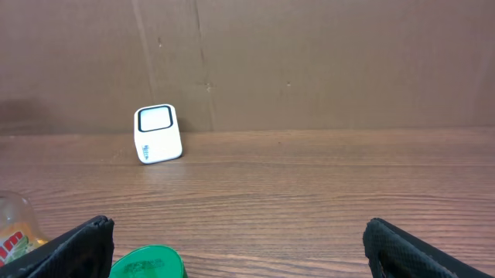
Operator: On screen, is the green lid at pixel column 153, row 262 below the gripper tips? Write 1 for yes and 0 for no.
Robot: 1.
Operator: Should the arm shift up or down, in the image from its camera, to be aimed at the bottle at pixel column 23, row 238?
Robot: From the wrist cam's viewpoint, getting the tool on the bottle at pixel column 23, row 238 means going down.
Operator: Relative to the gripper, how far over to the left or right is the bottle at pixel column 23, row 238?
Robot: The arm's lateral step to align the jaws with the bottle at pixel column 23, row 238 is 20.4 centimeters left.
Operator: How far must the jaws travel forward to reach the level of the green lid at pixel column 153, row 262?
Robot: Projected onto the approach axis, the distance from the fingertips to the green lid at pixel column 153, row 262 comes to 7.3 centimeters.
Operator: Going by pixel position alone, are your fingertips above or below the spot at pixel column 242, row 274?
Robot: In the photo, the fingertips are above the spot at pixel column 242, row 274.
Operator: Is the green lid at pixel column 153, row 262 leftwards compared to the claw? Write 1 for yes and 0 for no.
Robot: 1
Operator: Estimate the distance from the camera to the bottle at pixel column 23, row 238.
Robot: Measured from the camera, the bottle at pixel column 23, row 238 is 22.8 centimeters away.
